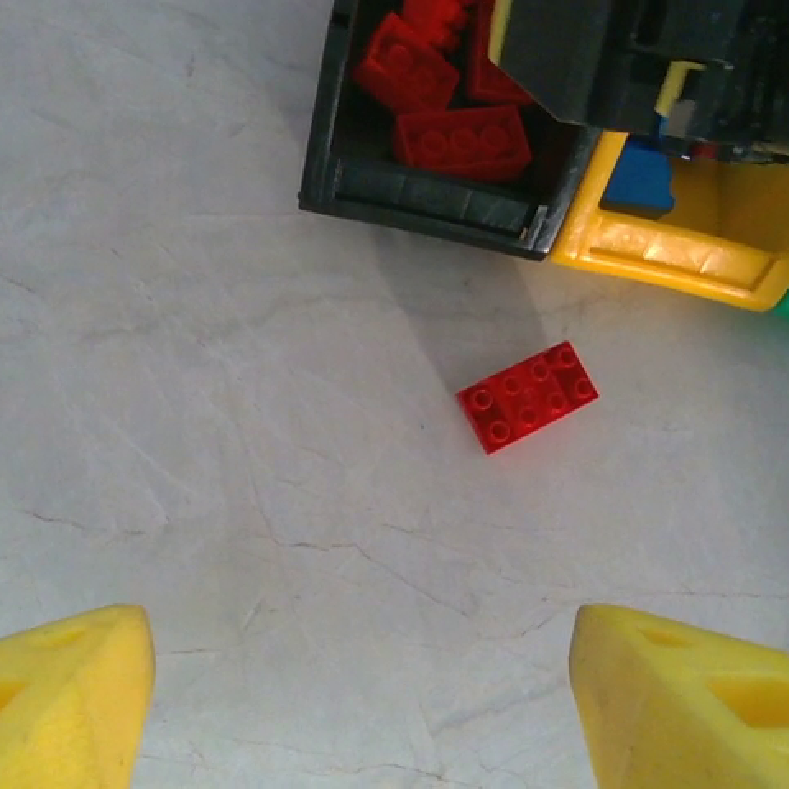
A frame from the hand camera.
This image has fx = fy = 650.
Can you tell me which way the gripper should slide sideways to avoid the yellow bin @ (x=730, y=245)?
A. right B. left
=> B.
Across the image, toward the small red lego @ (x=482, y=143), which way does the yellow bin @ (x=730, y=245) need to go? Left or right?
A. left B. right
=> A.
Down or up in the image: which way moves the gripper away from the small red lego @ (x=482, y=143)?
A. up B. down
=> B.
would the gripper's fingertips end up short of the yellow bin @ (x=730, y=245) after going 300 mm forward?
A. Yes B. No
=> B.
